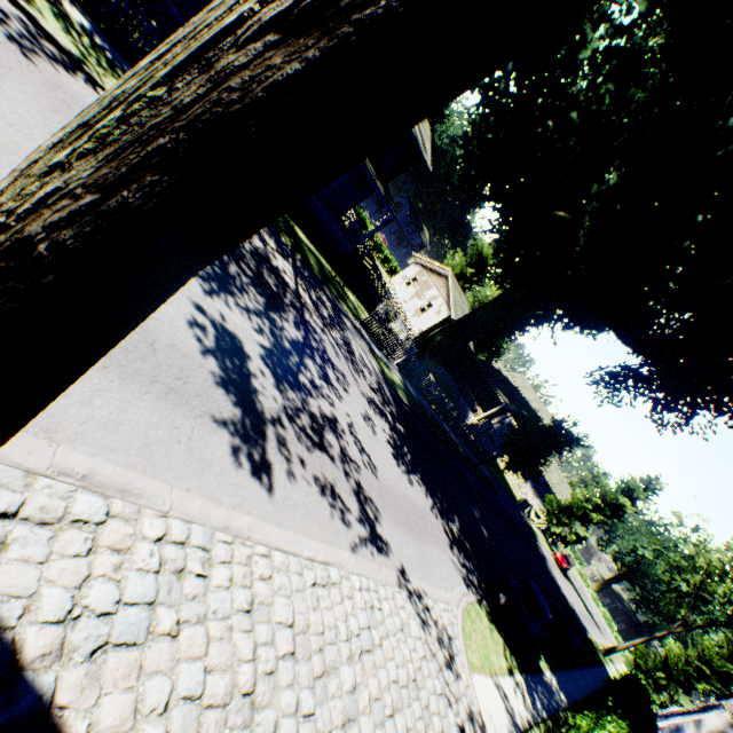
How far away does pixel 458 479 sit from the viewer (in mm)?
20641

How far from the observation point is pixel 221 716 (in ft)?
12.3

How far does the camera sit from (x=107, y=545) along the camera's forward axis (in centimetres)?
365

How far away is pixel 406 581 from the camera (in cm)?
877

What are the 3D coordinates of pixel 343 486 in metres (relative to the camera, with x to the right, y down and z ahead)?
(-0.55, 2.79, 8.55)

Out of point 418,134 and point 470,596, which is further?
point 418,134

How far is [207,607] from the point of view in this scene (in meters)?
4.21

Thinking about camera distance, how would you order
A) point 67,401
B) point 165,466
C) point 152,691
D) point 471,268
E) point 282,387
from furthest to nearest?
point 471,268 > point 282,387 > point 165,466 > point 67,401 > point 152,691

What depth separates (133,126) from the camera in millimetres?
1175

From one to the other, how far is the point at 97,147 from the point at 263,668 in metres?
5.39

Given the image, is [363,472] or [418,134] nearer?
[363,472]

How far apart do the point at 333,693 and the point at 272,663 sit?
1296 mm

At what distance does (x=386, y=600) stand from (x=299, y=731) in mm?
3424

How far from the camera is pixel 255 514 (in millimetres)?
5656

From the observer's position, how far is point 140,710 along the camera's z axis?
10.5 ft

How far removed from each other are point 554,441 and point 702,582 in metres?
23.4

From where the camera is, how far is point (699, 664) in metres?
42.2

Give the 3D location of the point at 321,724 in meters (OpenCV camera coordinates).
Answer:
(-0.58, 4.59, 4.70)

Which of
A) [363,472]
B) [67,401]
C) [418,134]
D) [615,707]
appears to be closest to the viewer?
[67,401]

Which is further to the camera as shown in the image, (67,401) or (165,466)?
(165,466)

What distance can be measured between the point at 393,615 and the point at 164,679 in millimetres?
5161

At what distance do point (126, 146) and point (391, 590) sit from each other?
8863 mm

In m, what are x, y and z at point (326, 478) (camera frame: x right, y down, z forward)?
(-0.88, 2.47, 8.12)
